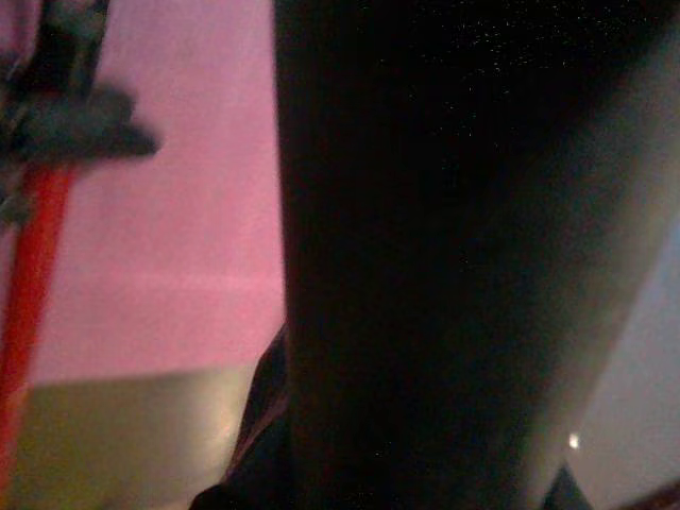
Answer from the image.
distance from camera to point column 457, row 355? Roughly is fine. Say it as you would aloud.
Five centimetres.
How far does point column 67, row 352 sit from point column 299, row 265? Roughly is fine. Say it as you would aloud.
Thirty-three centimetres.
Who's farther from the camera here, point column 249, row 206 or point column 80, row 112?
Point column 249, row 206.
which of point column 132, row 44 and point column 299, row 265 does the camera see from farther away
Point column 132, row 44.
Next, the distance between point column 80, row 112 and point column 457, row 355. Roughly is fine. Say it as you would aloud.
Sixteen centimetres.
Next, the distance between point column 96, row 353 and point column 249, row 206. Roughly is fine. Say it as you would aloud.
Seventeen centimetres.
